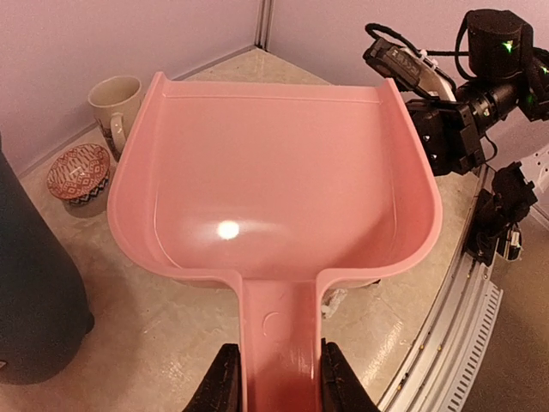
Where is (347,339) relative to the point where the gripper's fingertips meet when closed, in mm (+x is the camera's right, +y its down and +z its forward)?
(97, 128, 281)

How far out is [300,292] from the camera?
9.0 centimetres

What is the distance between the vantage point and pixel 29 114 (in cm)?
42.3

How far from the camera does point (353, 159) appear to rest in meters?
0.150

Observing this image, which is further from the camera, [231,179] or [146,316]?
[146,316]

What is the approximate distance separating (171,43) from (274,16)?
34.8 cm

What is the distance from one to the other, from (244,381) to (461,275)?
504 mm

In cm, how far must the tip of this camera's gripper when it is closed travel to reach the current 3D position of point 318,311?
2.4

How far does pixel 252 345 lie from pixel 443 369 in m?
0.418

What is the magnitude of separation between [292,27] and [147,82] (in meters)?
0.443

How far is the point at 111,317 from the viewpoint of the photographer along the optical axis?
34.8cm

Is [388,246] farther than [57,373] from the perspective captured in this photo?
No

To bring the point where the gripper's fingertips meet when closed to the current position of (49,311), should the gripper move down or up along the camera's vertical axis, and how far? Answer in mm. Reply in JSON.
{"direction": "down", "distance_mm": 50}

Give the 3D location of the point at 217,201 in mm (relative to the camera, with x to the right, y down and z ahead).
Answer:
(-28, -2, 143)

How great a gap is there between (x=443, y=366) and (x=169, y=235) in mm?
430

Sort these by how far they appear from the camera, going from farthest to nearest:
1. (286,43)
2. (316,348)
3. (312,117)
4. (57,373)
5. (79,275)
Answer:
(286,43), (79,275), (57,373), (312,117), (316,348)

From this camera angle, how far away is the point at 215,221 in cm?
14.0

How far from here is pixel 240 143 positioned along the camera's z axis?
15.3 centimetres

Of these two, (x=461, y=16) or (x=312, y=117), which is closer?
(x=312, y=117)

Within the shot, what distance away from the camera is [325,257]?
0.441 feet

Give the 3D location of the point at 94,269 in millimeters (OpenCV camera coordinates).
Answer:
(-263, 93, 382)

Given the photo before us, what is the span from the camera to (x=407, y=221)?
12.8cm

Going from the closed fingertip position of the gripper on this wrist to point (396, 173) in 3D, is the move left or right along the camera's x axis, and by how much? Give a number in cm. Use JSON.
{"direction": "right", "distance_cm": 5.9}

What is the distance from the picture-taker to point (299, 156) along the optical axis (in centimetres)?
15.1

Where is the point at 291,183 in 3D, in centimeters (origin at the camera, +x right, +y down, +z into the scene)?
(0.8, -1.1, 14.7)

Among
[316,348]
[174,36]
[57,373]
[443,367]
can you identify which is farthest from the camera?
[174,36]

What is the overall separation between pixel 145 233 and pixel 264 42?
90.7 centimetres
